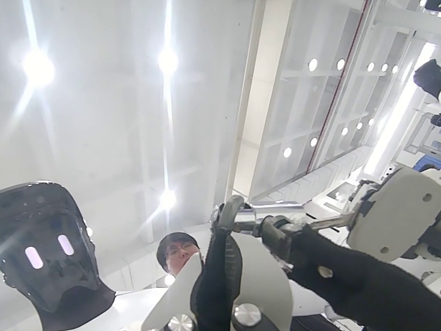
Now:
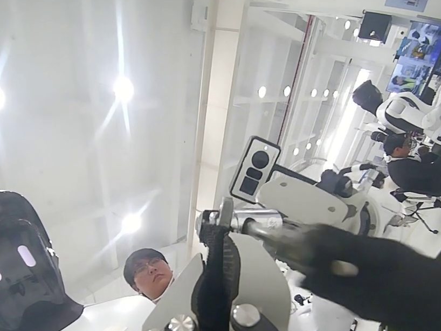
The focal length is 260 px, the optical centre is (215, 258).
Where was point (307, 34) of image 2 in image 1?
[367, 2]
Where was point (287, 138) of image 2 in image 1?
[336, 116]
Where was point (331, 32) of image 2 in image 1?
[395, 1]
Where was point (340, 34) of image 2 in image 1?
[405, 3]
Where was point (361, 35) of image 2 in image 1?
[428, 6]
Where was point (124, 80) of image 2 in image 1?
[169, 52]
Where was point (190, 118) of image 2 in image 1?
[234, 93]
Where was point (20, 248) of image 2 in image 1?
[60, 237]
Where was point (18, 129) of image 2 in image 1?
[65, 103]
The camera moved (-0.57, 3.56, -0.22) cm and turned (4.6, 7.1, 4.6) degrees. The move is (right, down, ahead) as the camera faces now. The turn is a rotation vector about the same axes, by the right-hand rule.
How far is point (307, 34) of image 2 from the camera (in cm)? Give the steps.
In image 1: (367, 2)
Lens distortion: too large to triangulate
Estimated depth ≈ 578.4 cm
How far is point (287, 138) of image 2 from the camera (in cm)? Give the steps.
In image 1: (336, 116)
Lens distortion: small
With the camera's turn undone = (336, 116) rotated by (-4.6, -7.1, -4.6) degrees = (285, 140)
Parallax in x = 285 - 287 = -2 px, too small to triangulate
Estimated depth ≈ 718.8 cm
